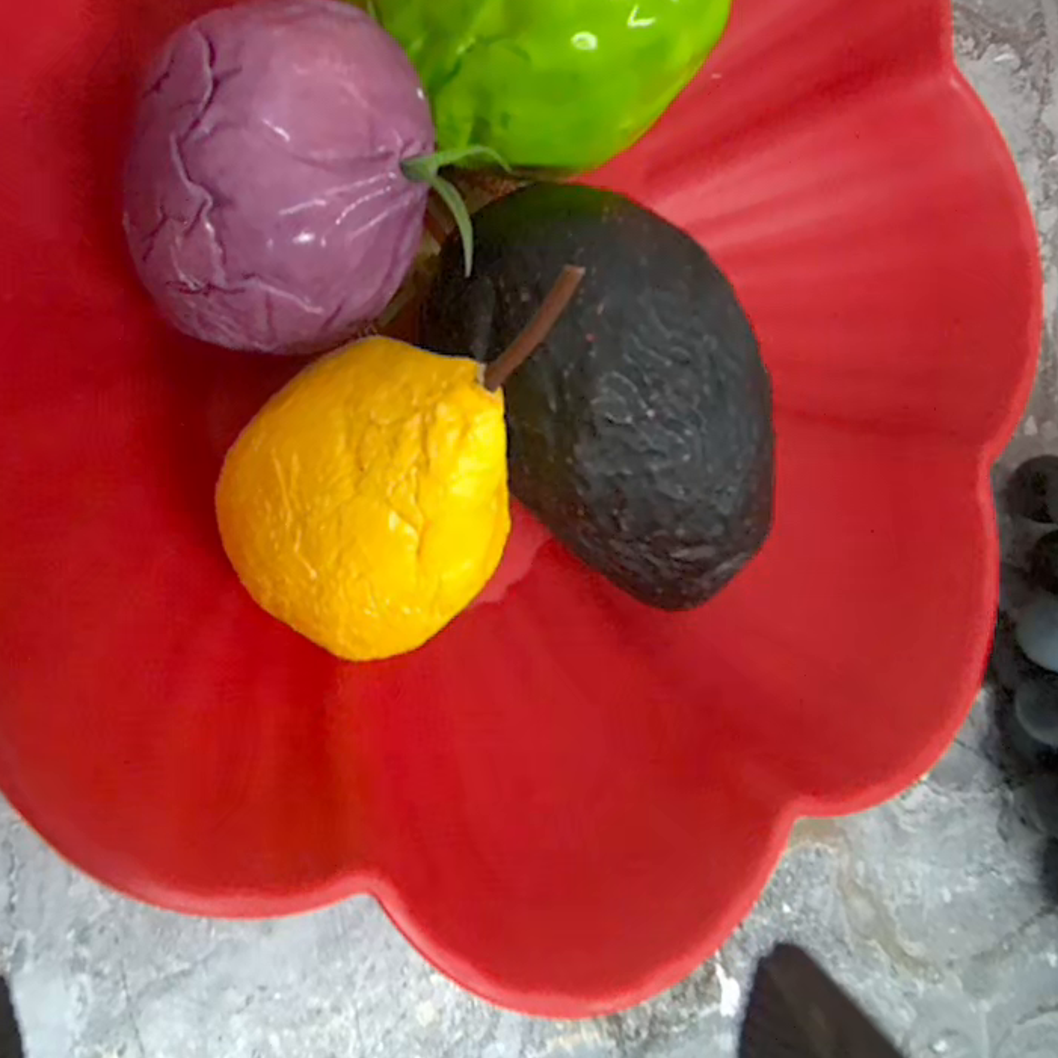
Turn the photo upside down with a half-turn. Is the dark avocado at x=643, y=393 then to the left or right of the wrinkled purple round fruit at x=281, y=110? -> left
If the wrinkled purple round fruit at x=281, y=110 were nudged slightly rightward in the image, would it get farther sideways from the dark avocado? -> no
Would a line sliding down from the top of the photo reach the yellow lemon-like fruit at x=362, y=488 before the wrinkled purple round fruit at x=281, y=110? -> no
